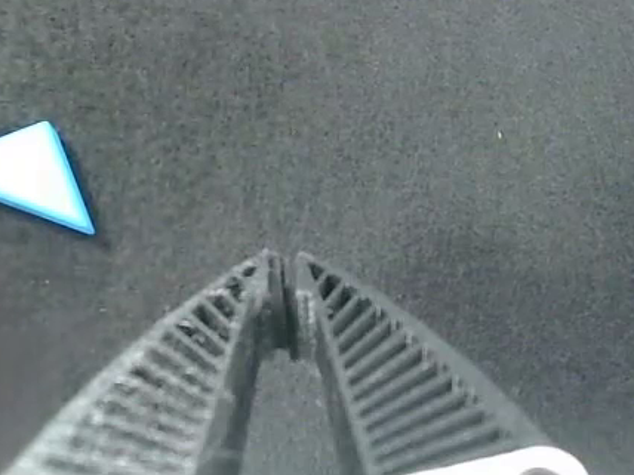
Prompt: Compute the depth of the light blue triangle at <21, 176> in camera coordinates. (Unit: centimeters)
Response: Approximately 18 centimeters.

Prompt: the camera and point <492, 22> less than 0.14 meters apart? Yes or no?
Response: no

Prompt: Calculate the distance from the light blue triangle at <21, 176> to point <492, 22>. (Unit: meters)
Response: About 0.15 meters apart.

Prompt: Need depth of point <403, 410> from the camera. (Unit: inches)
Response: Somewhere near 4 inches.

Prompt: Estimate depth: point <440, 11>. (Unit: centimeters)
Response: Around 21 centimeters.

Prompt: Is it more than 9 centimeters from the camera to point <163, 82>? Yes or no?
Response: yes

